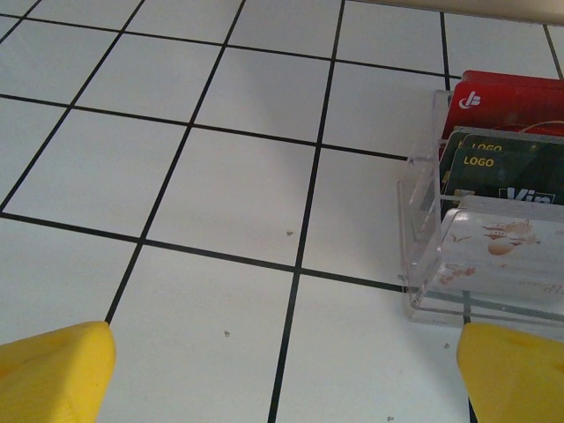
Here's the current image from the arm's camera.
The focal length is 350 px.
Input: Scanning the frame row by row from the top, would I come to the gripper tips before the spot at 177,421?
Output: yes
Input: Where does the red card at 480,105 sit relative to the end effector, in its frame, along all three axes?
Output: right: 106 millimeters, up: 42 millimeters and forward: 124 millimeters
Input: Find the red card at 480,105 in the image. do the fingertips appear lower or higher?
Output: lower
